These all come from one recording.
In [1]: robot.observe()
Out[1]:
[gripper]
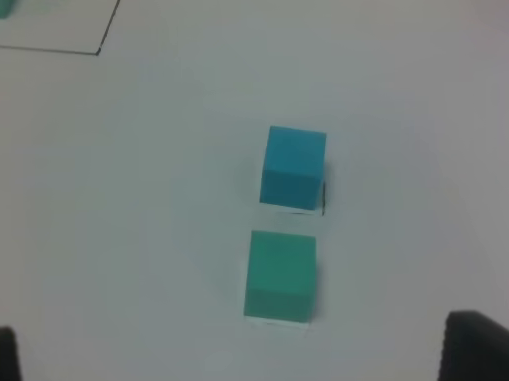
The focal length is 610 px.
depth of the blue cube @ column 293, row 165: 0.412 m.
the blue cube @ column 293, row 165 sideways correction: 0.066 m right.
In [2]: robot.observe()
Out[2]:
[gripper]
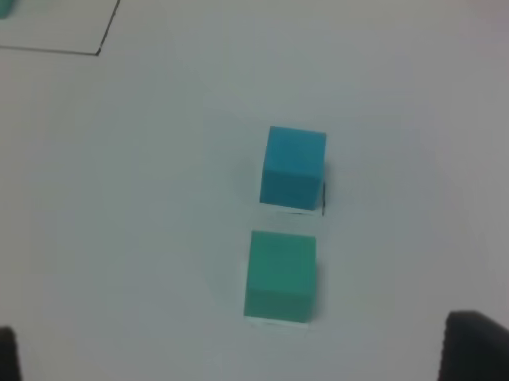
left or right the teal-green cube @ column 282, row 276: Right.
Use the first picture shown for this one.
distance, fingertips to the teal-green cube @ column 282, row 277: 0.244 m.
